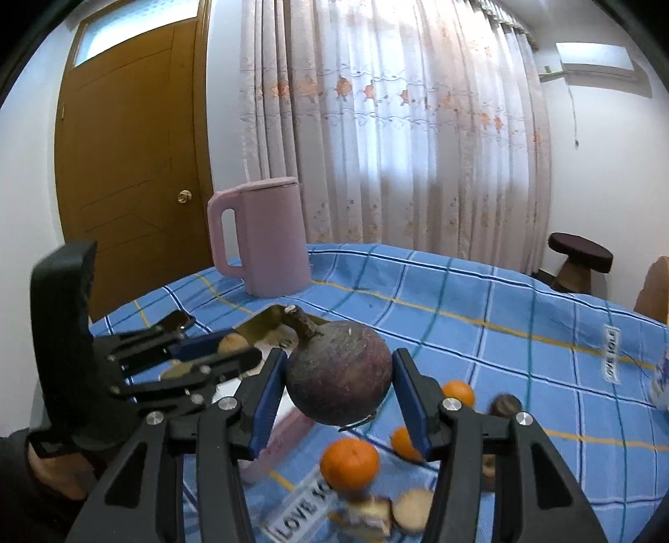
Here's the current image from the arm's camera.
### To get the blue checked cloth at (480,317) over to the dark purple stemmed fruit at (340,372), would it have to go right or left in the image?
left

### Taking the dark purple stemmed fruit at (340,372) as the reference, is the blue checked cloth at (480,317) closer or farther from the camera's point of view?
farther

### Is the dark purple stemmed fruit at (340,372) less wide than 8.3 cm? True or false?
true

